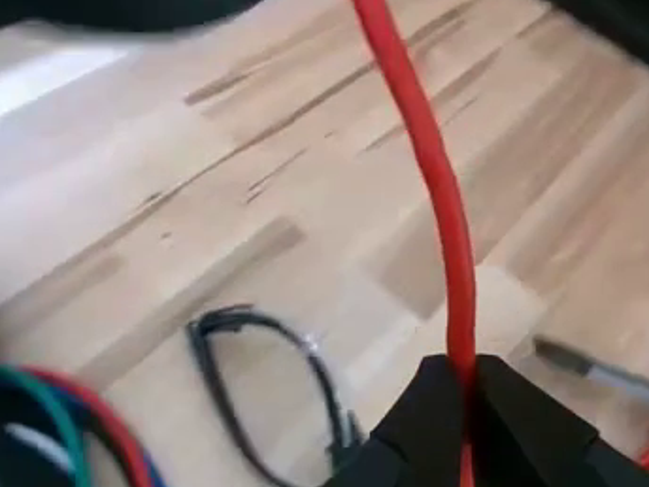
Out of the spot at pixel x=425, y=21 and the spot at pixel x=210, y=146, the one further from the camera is the spot at pixel x=425, y=21.
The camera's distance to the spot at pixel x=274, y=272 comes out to 0.285 meters.
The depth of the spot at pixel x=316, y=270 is 0.288 meters.
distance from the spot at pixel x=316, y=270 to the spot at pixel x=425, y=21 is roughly 0.212 meters
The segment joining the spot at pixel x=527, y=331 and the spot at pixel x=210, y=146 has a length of 0.183 meters.
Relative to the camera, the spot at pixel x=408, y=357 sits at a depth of 0.268 meters.
